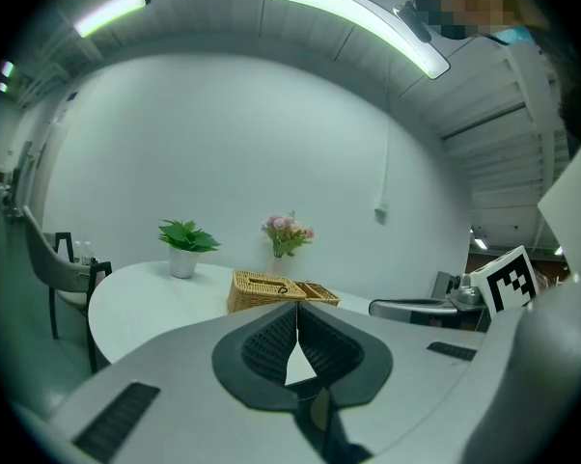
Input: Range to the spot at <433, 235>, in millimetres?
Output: Roughly 996 mm.
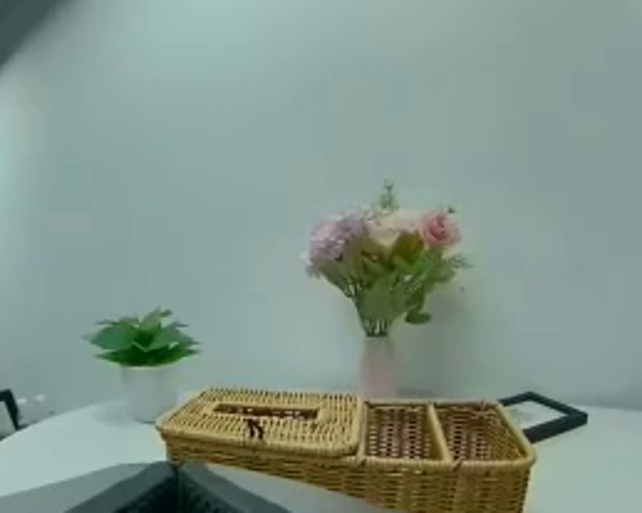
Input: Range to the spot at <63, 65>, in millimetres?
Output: Roughly 1105 mm.
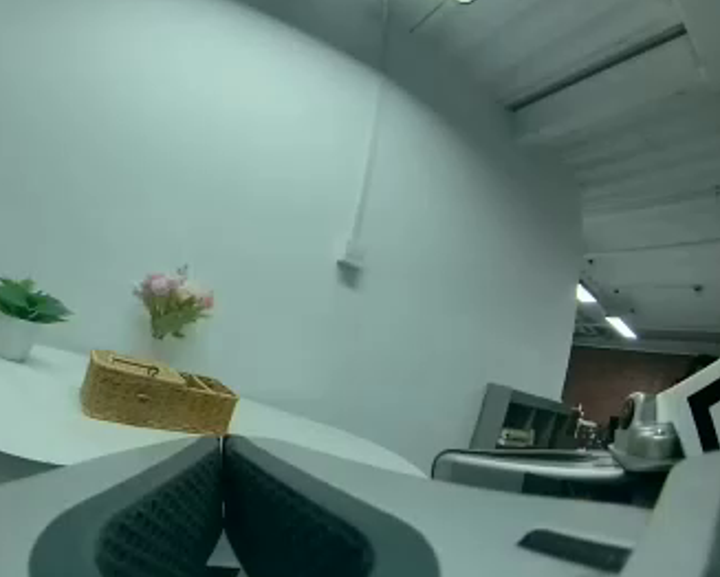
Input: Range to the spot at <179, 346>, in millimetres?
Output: Roughly 908 mm.
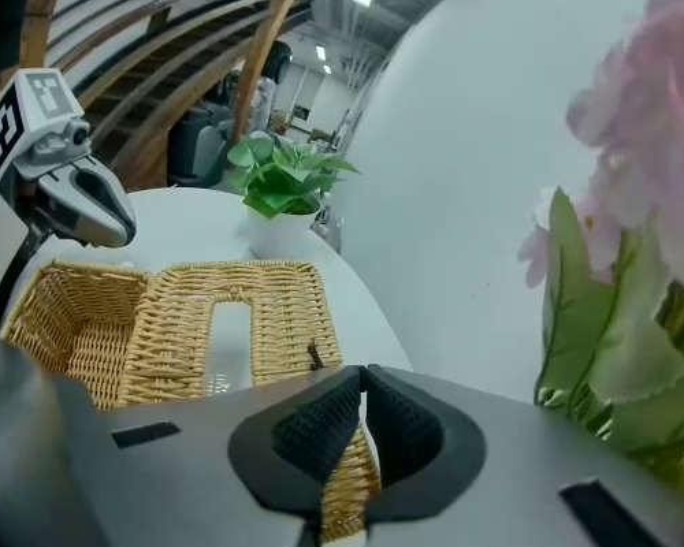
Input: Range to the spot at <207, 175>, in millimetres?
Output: Roughly 1664 mm.
